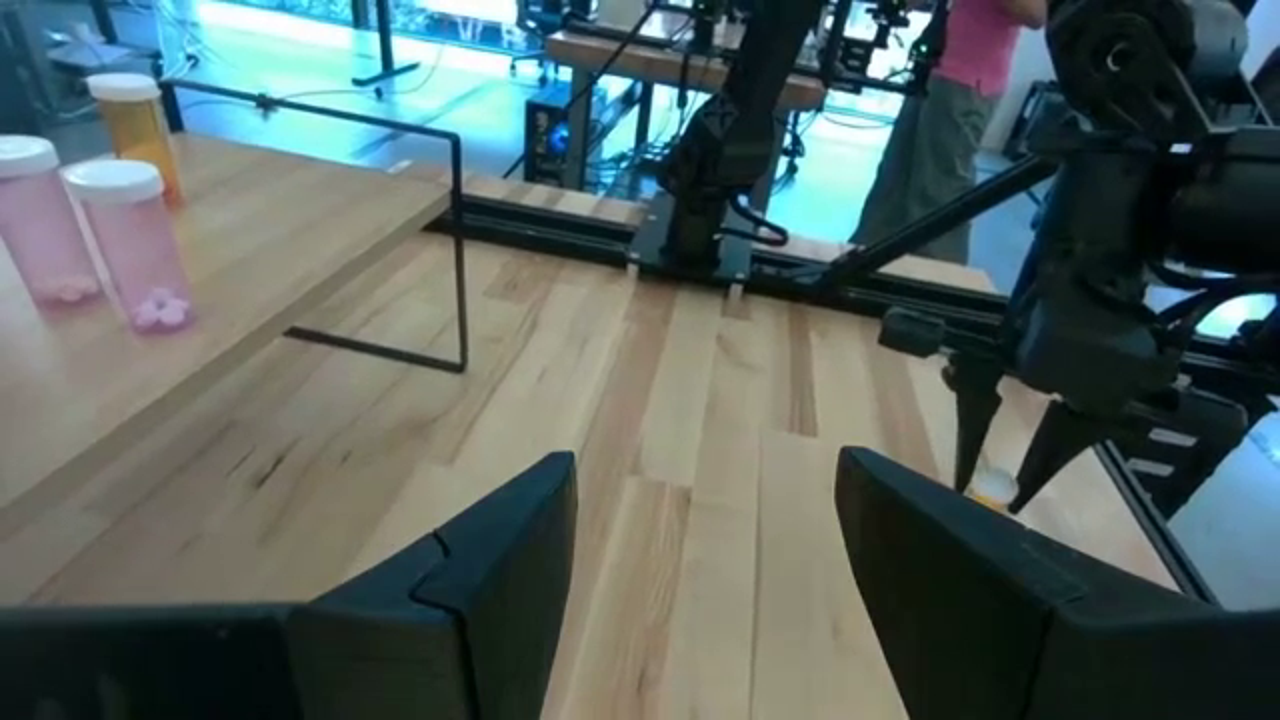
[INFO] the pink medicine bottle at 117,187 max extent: 65 mm
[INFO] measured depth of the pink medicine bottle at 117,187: 222 mm
